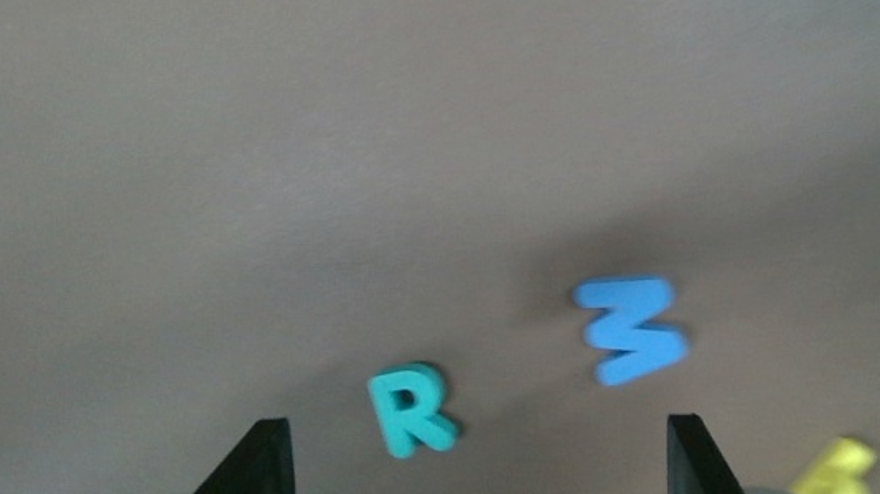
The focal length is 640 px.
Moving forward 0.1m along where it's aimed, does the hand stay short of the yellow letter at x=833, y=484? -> No
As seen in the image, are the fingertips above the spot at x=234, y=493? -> Yes.
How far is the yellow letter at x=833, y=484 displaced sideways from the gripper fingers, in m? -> Lining my fingers up with the yellow letter at x=833, y=484 takes a sideways move of 0.12m to the right.
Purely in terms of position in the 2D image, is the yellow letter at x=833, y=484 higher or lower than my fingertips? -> The yellow letter at x=833, y=484 is lower in the 2D image.
